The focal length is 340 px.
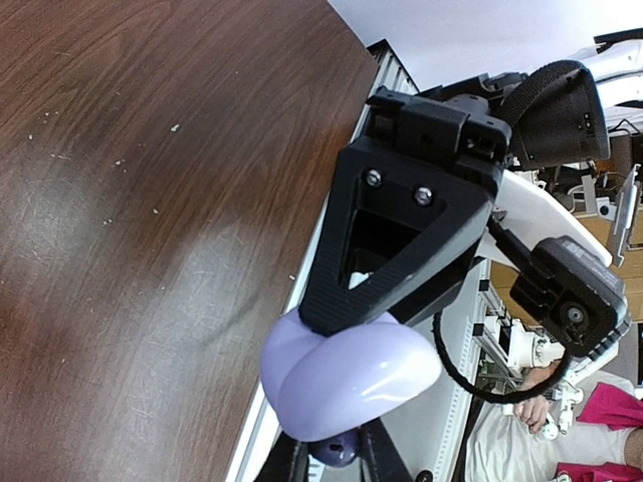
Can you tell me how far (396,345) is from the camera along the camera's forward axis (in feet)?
0.264

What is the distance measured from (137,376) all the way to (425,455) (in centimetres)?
51.8

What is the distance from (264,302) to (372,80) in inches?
15.49

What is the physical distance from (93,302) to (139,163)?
0.114m

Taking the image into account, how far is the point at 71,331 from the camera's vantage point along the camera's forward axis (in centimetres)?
18.7

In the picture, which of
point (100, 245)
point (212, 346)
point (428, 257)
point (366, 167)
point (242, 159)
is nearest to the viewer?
point (428, 257)

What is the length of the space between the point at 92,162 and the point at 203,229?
4.33 inches

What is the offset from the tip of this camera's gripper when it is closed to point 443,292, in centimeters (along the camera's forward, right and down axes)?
(4.5, 4.7, -3.5)

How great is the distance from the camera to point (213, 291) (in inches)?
10.92

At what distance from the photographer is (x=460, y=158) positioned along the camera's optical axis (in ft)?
0.405

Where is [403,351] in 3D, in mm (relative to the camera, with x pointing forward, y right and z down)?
(80, 18, 25)

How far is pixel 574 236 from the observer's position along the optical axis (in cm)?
12.3

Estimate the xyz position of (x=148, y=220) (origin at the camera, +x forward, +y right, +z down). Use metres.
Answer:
(0.239, -0.143, -0.024)

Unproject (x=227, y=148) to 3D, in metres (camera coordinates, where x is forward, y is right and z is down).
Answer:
(0.299, -0.097, -0.097)

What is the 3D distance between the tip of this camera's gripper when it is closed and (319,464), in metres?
0.311

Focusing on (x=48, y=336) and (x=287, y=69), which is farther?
(x=287, y=69)

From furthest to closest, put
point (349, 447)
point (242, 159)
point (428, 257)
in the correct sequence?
point (242, 159) > point (428, 257) > point (349, 447)

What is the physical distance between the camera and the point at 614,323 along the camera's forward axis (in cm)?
9.6

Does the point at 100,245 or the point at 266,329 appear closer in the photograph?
the point at 100,245

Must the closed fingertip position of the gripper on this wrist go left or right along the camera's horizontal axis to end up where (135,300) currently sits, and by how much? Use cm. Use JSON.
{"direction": "left", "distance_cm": 14.9}

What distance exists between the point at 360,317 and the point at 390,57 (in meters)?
0.605

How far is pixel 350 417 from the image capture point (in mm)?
76

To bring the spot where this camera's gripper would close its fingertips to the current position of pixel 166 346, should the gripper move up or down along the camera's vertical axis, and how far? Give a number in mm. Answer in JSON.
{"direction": "down", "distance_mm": 23}

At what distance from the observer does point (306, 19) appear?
0.398 meters

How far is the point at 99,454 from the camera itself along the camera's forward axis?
182mm

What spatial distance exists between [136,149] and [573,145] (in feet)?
0.998
